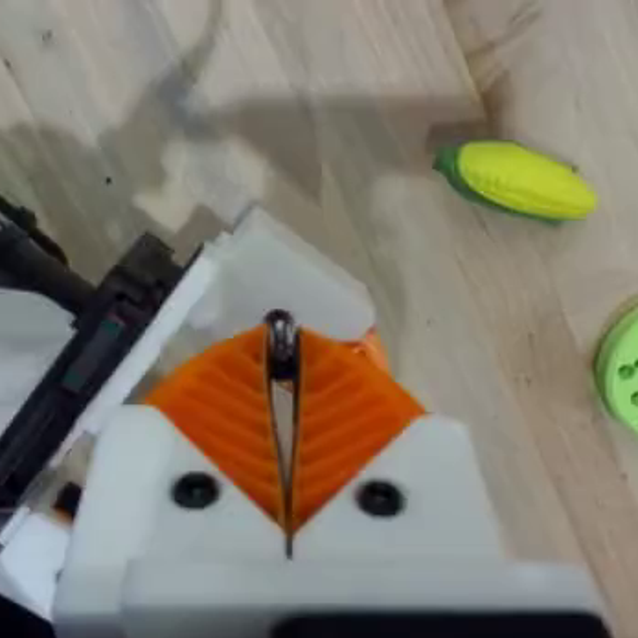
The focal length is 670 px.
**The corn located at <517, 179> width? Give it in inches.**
about 1.4 in

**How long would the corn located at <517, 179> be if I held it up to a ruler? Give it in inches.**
about 3.6 in

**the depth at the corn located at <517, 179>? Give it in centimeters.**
about 35.7 cm

